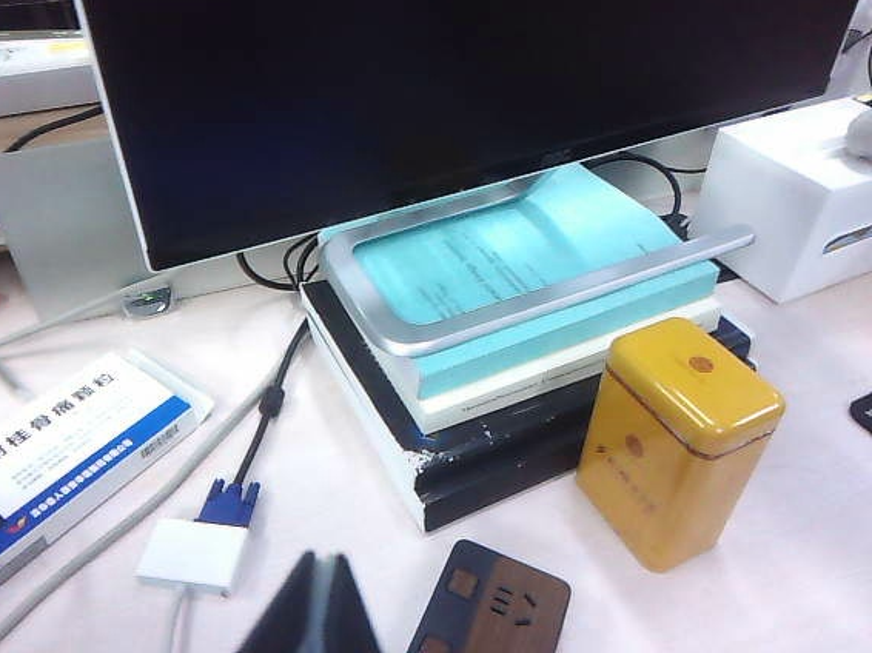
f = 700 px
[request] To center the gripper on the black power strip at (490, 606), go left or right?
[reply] right
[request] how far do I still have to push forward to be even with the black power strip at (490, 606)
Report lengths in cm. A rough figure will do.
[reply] roughly 19 cm
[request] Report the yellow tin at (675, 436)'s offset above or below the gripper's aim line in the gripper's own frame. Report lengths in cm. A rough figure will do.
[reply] down 17 cm
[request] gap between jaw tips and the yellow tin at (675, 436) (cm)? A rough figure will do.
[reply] roughly 32 cm
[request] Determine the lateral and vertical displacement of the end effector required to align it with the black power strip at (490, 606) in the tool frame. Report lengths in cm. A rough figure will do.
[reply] right 6 cm, down 26 cm
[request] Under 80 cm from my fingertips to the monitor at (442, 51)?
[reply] yes
